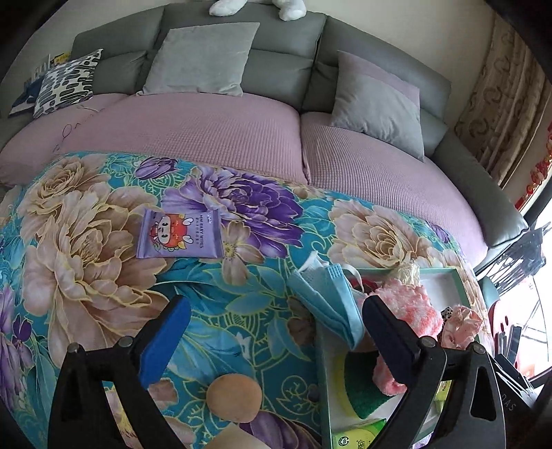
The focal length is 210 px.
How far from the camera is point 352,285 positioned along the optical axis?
232 mm

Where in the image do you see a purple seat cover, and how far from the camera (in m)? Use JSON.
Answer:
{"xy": [207, 131], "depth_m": 0.412}

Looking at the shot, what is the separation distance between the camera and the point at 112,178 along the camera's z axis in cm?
27.0

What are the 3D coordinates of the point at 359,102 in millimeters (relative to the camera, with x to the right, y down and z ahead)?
(286, -462, 572)

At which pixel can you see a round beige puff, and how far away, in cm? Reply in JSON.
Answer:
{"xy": [234, 397], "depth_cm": 14.4}

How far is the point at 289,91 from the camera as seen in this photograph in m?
0.71

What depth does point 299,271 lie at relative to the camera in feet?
0.60

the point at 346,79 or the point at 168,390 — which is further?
the point at 346,79

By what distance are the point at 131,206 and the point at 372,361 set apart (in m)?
0.35

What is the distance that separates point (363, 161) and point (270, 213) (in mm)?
338

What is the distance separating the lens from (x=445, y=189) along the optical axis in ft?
1.86

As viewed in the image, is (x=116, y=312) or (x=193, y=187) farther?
(x=193, y=187)

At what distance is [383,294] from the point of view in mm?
190

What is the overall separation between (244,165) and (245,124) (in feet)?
0.54

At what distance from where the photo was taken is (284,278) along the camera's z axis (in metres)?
0.24

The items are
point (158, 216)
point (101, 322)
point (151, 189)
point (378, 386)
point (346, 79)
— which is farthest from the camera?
point (346, 79)

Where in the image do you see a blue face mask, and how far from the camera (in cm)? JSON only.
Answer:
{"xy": [330, 304], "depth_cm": 16.9}

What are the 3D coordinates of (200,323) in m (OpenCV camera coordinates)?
(-0.074, 0.085, 0.189)

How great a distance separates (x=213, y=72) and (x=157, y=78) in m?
0.21

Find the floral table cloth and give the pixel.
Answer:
(86, 242)

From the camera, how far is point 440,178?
618mm
